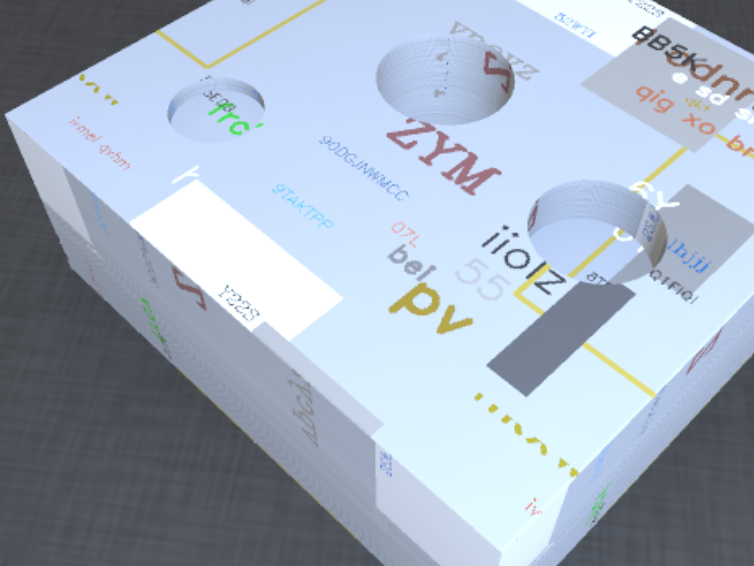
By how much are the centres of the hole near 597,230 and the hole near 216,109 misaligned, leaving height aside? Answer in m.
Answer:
0.113m
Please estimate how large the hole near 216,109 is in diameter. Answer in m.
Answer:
0.028m
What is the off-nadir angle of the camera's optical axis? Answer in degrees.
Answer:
39 degrees
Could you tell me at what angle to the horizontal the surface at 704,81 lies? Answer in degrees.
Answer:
0 degrees
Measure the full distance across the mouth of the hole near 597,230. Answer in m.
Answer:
0.036m
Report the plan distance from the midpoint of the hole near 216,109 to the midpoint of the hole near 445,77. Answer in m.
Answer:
0.068m
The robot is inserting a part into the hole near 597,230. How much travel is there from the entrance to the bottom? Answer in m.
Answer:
0.015m
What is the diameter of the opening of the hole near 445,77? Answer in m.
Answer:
0.041m
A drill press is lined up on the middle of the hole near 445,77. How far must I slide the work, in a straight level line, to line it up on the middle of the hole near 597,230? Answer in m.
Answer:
0.071m
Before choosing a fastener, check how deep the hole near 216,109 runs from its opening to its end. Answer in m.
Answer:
0.005m
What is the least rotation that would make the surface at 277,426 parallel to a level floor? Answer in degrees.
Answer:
90 degrees
